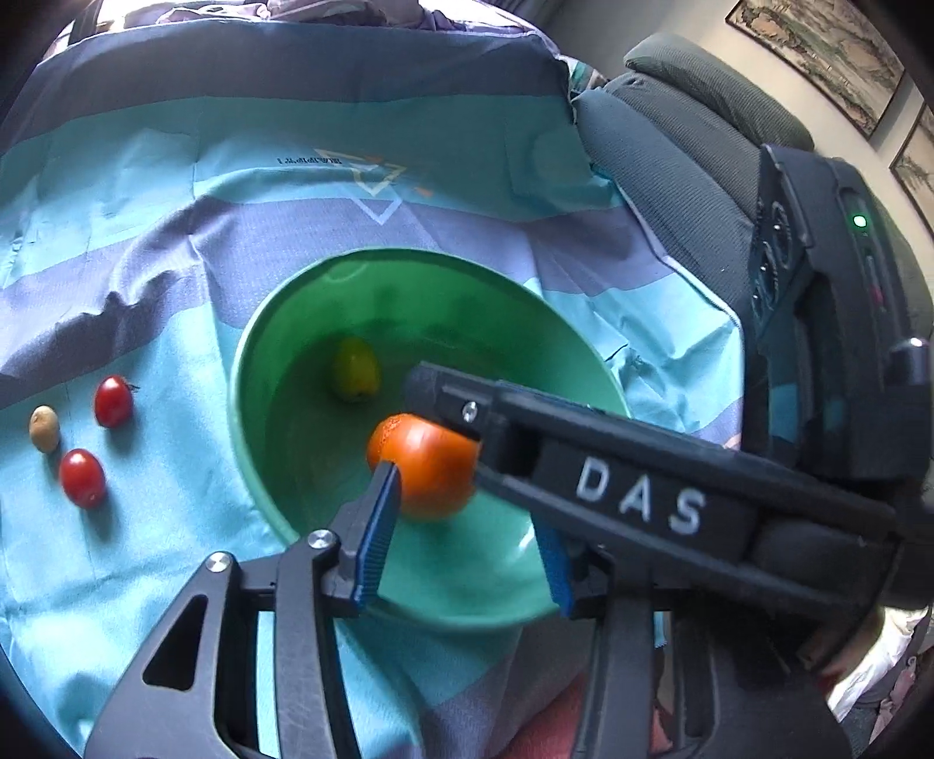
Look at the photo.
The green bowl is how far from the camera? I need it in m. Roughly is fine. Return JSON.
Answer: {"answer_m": 0.17}
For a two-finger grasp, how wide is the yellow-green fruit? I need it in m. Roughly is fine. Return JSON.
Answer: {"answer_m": 0.03}
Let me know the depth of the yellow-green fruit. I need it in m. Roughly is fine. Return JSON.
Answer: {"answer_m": 0.20}
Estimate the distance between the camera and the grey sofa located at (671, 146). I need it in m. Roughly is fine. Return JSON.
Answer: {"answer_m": 0.57}
